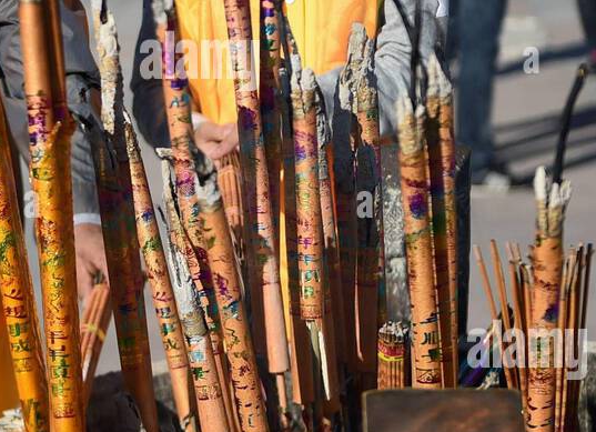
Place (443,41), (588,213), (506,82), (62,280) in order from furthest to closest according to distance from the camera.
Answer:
1. (506,82)
2. (588,213)
3. (443,41)
4. (62,280)

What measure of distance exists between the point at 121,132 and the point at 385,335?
346 mm

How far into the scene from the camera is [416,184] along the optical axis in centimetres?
166

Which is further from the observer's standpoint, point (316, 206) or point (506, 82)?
point (506, 82)

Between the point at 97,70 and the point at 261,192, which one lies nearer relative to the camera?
the point at 261,192

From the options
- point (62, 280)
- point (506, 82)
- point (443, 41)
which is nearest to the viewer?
point (62, 280)

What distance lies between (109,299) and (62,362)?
0.24 m

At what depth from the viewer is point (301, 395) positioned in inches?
75.0

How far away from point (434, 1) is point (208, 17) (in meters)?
0.28

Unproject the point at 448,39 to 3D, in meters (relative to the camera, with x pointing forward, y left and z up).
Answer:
(2.13, -0.19, 0.22)

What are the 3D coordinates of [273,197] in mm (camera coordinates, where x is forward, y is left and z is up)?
(1835, 26, 20)

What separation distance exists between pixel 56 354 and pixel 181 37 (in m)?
0.49

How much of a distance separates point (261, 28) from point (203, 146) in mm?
253

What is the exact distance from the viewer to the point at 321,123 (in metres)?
1.79

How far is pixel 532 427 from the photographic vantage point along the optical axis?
1.69 m

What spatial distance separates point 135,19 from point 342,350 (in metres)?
8.43

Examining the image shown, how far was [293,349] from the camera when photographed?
1.87 metres

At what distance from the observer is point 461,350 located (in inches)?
78.6

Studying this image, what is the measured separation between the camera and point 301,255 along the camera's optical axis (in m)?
1.81

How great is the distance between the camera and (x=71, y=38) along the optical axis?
215 centimetres

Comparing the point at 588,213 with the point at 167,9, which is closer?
the point at 167,9

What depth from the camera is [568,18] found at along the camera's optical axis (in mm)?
10276

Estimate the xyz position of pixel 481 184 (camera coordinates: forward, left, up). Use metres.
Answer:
(6.28, -0.67, 0.11)
